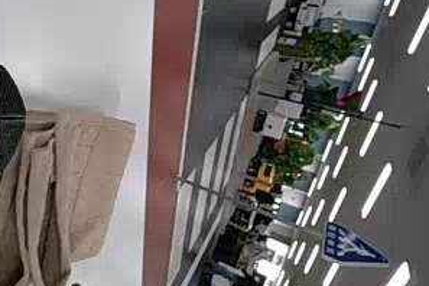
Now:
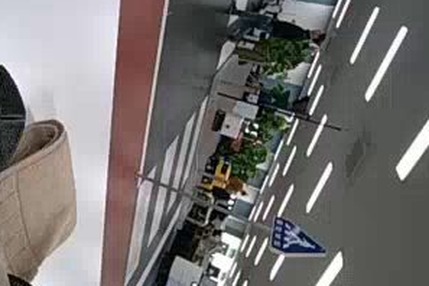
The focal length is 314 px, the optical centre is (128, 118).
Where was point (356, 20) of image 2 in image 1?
[413, 7]
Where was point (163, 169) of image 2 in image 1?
[203, 172]
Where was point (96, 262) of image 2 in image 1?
[137, 266]
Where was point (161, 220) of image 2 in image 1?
[201, 224]
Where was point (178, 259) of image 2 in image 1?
[221, 265]
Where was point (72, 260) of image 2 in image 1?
[113, 264]
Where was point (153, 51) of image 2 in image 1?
[189, 51]
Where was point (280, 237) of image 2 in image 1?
[334, 244]
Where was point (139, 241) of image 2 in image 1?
[179, 246]
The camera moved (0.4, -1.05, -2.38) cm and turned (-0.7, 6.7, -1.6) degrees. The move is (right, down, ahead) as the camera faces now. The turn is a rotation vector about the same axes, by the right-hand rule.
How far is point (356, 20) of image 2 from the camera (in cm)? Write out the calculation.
Same point in image 1: (413, 7)
Lens distortion: small
Without the rotation = (413, 7) rotated by (0.7, -6.7, 1.6) degrees = (356, 20)
Shift in x = 356 - 356 = 0 px, too small to triangulate
Depth ≈ 823.5 cm
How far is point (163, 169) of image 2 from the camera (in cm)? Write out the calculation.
Same point in image 1: (203, 172)
Lens distortion: small
Without the rotation = (203, 172) rotated by (0.7, -6.7, 1.6) degrees = (164, 169)
Shift in x = 164 - 163 = 1 px, too small to triangulate
Depth ≈ 489.4 cm
